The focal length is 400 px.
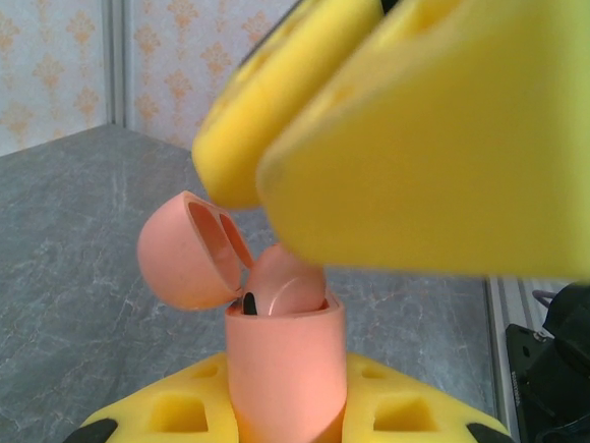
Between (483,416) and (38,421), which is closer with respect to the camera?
(483,416)

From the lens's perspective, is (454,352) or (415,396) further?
(454,352)

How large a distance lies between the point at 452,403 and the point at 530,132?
0.159ft

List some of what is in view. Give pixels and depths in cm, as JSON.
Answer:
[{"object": "salmon-pink charging case", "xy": [285, 380], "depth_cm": 6.0}]

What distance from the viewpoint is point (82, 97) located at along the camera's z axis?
2.348 feet

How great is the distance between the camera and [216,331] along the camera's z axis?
1.260 feet

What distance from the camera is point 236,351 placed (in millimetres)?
63

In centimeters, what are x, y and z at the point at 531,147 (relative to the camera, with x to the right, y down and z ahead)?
(2.2, -0.7, 3.8)

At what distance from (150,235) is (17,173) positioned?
0.603 meters

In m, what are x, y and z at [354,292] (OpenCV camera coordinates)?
(0.071, 0.085, 0.479)

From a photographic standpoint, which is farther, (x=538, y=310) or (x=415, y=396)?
(x=538, y=310)

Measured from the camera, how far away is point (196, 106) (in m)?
0.746

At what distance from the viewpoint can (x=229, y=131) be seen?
0.234 ft

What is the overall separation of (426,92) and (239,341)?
0.045 m

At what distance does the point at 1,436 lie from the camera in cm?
26.4

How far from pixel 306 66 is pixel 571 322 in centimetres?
35.4

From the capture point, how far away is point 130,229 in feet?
1.610

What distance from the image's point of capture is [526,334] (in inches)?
18.53
